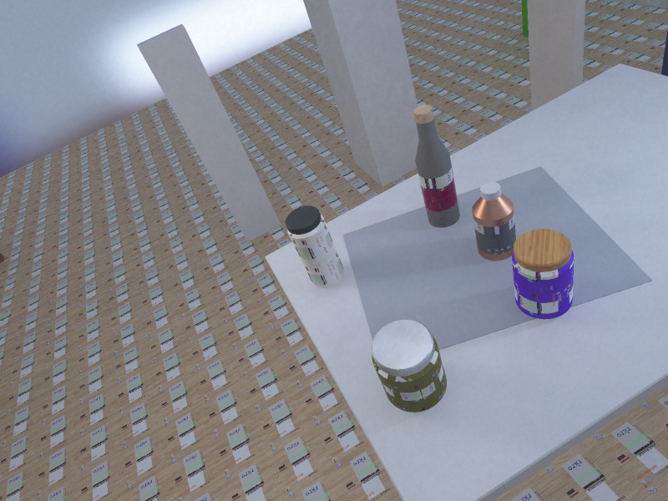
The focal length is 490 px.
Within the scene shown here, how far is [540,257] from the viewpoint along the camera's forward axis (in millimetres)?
648

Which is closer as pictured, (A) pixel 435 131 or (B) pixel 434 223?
(A) pixel 435 131

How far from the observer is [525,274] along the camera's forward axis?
661 mm

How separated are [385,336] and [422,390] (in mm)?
82

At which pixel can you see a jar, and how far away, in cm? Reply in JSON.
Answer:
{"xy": [543, 273], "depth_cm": 64.8}

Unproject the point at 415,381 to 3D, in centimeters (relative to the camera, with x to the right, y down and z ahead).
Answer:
(10.2, 16.4, 61.3)

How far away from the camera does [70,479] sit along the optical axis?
1.856 meters

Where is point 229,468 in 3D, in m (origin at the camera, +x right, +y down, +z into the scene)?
(-0.363, 0.756, 1.691)

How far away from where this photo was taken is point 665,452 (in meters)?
1.335

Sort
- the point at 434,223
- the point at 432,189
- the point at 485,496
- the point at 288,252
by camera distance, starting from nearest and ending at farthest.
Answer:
the point at 485,496 < the point at 432,189 < the point at 434,223 < the point at 288,252

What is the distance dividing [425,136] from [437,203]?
13.2 centimetres

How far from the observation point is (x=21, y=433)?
2.104 m

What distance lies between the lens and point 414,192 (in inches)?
40.30

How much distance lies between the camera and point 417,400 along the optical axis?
25.27 inches

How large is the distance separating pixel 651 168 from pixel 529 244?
1.257 feet

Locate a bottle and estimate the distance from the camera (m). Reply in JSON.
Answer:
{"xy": [494, 223], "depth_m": 0.765}

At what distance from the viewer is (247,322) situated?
218.2 centimetres

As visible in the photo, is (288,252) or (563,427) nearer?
(563,427)

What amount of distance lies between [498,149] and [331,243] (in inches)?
17.91
